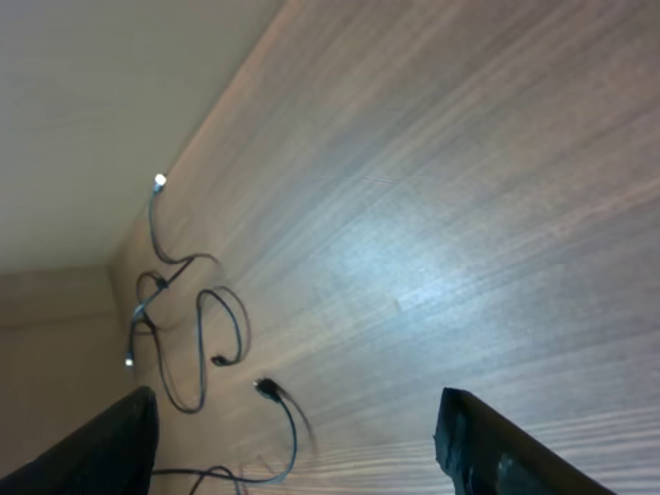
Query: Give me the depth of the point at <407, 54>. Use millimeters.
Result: Around 420 mm.
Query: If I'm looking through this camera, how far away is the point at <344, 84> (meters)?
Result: Around 0.476 m.
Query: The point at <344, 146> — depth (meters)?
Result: Around 0.484 m.
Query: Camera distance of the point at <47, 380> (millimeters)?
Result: Around 847 mm.
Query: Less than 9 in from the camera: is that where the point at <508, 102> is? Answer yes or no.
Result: No.
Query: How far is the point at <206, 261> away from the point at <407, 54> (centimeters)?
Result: Around 43.9 cm.
